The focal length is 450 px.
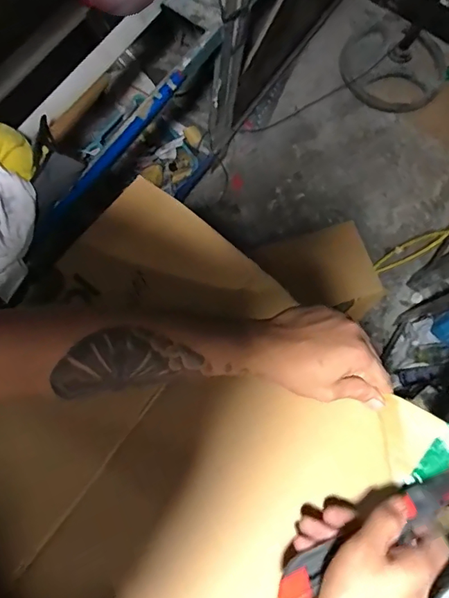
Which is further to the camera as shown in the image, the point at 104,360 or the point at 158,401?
the point at 158,401

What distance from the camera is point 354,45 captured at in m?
2.08

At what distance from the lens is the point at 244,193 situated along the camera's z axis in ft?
5.95

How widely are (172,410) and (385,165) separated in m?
1.75

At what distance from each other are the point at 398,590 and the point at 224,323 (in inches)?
10.03

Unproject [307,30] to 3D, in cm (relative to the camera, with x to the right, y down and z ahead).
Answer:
(34.0, -110.2, 184.0)

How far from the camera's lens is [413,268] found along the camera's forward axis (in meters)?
1.71

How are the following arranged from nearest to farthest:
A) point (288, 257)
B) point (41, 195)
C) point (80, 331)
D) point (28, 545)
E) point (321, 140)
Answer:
point (80, 331) < point (28, 545) < point (41, 195) < point (288, 257) < point (321, 140)

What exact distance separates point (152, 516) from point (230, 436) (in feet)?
0.34

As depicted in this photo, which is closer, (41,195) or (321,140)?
(41,195)

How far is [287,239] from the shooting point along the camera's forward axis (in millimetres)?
1705

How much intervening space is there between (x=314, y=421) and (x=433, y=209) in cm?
164.0

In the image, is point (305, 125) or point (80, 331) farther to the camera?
point (305, 125)

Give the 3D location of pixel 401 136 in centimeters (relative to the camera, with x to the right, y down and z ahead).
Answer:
(74.1, -68.7, 192.1)

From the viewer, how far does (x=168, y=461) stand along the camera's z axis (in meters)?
0.44

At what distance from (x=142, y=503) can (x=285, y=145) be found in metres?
1.71

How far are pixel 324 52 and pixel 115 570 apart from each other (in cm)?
226.0

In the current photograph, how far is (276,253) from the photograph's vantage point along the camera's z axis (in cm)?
170.0

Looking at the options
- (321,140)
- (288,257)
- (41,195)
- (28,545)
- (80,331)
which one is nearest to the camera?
(80,331)

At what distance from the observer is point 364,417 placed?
0.46 metres

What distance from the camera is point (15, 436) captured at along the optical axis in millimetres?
423

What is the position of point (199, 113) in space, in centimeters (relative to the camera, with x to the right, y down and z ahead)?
(-10.3, -76.3, 182.5)

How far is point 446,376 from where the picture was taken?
149.8 cm
